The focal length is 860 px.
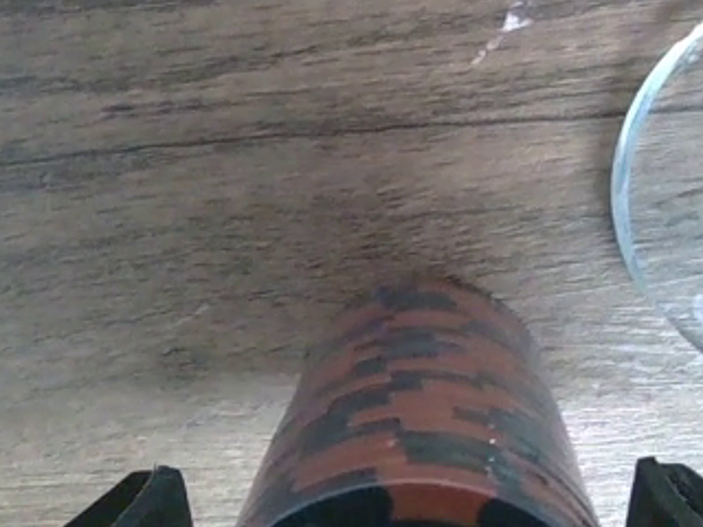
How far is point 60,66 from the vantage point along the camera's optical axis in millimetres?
134

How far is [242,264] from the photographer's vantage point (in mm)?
139

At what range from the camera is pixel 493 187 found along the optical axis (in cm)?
13.4

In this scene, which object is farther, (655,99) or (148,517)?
(655,99)

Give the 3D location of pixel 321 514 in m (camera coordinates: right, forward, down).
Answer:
(-0.002, 0.073, 0.021)

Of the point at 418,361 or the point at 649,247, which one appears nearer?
the point at 418,361

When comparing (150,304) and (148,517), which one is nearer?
(148,517)

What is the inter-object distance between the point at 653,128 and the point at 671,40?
0.046ft

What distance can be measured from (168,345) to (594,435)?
0.234 feet

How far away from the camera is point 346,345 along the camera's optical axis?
0.117 m

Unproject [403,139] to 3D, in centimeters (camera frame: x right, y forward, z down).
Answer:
(0.8, 13.3, -1.9)

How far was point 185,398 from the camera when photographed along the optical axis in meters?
0.145

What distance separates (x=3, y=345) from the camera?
0.145 m

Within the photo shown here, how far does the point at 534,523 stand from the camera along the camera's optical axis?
72mm

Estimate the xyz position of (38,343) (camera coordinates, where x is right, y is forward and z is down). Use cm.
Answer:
(-5.1, 14.4, 1.3)

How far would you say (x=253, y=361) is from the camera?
143 mm

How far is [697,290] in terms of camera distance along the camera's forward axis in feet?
0.433

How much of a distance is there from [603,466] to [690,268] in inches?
1.43

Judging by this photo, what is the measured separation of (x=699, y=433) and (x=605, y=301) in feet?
0.092

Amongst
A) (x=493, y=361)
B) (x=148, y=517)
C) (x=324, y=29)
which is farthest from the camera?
(x=324, y=29)

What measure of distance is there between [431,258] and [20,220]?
66mm

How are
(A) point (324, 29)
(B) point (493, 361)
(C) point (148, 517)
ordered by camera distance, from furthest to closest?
(A) point (324, 29) → (B) point (493, 361) → (C) point (148, 517)

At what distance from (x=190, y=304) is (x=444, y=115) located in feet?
0.166
